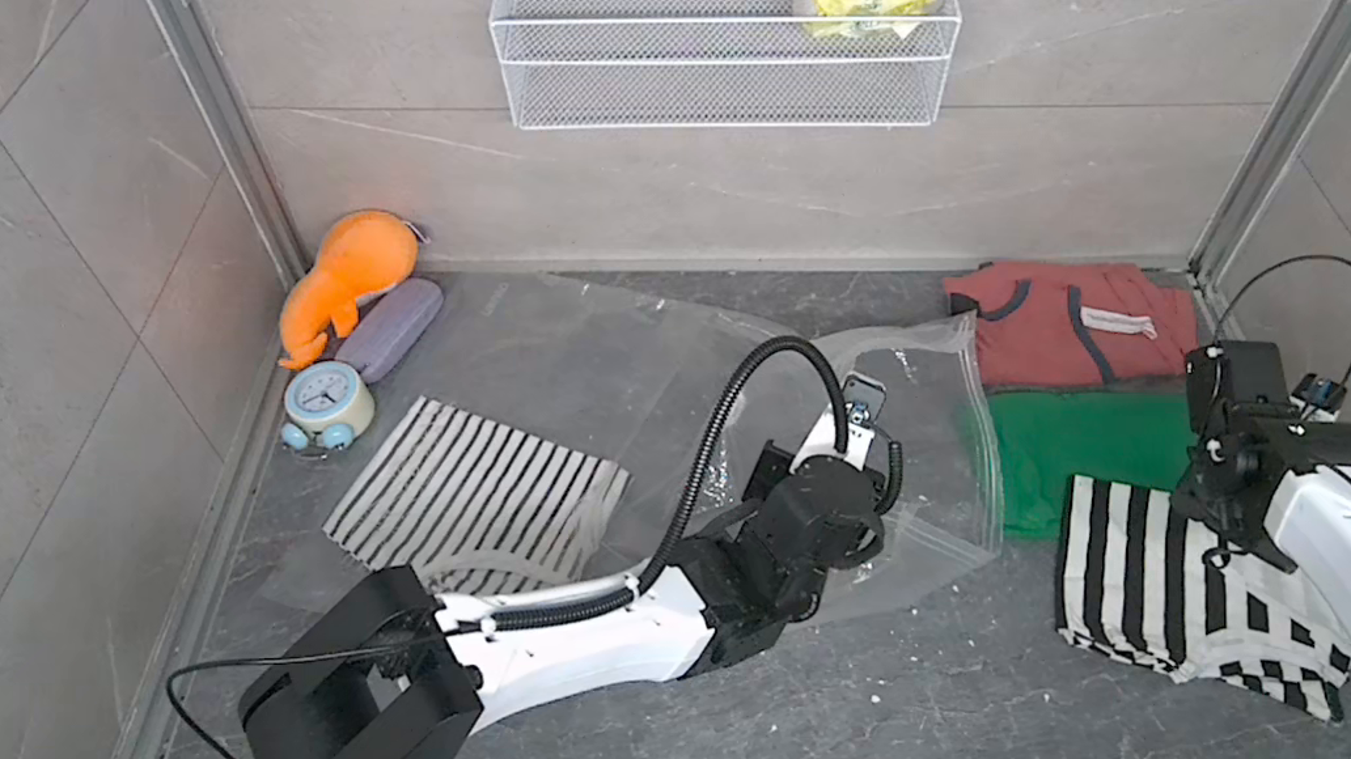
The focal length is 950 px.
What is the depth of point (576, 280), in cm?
122.0
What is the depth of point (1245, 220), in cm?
118.5
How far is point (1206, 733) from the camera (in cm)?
85.9
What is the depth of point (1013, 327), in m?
1.146
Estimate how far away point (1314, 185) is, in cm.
108.2
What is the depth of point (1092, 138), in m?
1.115
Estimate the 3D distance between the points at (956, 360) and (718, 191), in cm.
37.2
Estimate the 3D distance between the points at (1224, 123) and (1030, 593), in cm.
60.1
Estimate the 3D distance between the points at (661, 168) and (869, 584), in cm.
58.4
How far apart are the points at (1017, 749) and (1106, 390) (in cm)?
44.0
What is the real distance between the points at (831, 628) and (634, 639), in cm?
41.9
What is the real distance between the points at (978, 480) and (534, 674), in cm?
63.4
